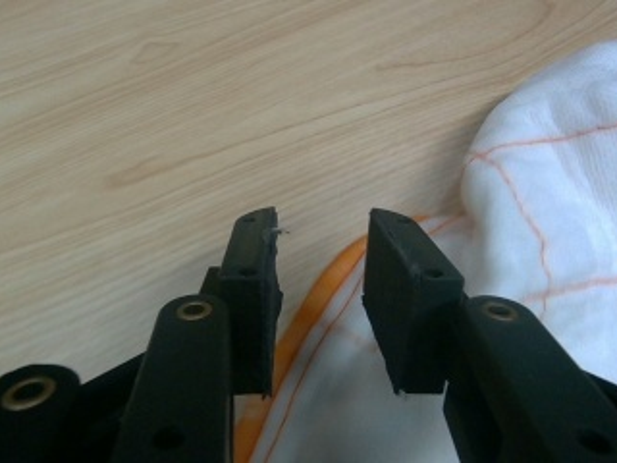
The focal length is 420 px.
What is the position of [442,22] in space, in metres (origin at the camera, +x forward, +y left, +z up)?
(0.192, -0.061, 0.095)

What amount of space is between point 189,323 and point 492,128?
13.6 cm

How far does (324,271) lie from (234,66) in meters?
0.098

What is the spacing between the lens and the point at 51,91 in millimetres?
162

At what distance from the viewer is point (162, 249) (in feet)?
0.436

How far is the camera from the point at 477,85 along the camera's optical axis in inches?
6.87

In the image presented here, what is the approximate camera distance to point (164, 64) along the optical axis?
0.564ft

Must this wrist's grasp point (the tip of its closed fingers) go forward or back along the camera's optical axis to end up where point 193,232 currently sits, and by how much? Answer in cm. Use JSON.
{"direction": "forward", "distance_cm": 2.3}

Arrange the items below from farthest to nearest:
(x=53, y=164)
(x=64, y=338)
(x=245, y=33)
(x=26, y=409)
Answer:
(x=245, y=33) → (x=53, y=164) → (x=64, y=338) → (x=26, y=409)

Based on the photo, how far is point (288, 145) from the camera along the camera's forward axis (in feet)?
0.508

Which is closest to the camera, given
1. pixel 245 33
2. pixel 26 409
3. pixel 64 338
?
pixel 26 409

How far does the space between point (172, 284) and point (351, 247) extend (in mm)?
58

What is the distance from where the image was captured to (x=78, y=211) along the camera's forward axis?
0.137 m

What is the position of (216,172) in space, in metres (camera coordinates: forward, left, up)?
(0.148, 0.033, 0.021)

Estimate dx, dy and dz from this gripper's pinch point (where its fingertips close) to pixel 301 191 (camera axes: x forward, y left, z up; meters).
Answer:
(0.033, 0.006, 0.020)

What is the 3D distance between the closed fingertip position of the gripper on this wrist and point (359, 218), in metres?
0.034

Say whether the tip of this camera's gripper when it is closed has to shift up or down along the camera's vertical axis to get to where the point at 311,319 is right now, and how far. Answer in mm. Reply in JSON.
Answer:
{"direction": "down", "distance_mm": 20}

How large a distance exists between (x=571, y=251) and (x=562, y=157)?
3.6 cm

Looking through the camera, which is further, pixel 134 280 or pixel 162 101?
pixel 162 101

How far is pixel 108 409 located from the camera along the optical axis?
0.063 meters

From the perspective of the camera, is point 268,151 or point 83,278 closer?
point 83,278

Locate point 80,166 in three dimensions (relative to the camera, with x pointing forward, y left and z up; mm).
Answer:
(146, 83, 23)

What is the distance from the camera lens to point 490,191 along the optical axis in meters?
0.145

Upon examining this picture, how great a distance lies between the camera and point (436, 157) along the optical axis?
15.6 centimetres

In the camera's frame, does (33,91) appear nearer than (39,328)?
No

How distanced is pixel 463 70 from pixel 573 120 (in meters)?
0.047

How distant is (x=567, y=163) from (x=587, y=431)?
0.418 ft
